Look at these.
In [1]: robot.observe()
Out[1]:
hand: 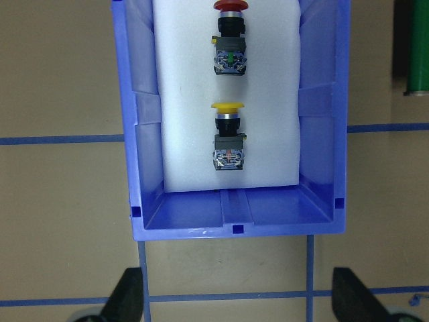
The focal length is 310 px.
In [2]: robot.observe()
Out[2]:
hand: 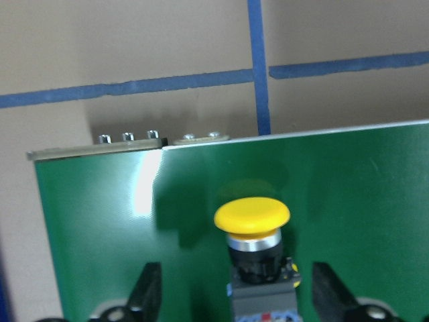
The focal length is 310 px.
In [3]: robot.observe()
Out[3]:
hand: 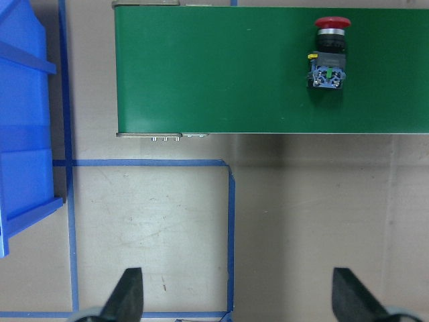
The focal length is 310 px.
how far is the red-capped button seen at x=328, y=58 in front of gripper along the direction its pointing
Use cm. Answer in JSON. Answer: {"answer_cm": 22.6}
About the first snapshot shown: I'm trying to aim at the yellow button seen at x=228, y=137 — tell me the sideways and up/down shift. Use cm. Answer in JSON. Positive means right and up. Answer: {"right_cm": 0.0, "up_cm": 6.4}
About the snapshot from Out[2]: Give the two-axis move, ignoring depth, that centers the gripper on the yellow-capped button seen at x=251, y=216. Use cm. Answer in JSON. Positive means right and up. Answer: {"right_cm": 0.7, "up_cm": 2.7}
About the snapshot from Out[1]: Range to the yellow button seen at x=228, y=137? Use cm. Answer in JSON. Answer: {"answer_cm": 35.8}
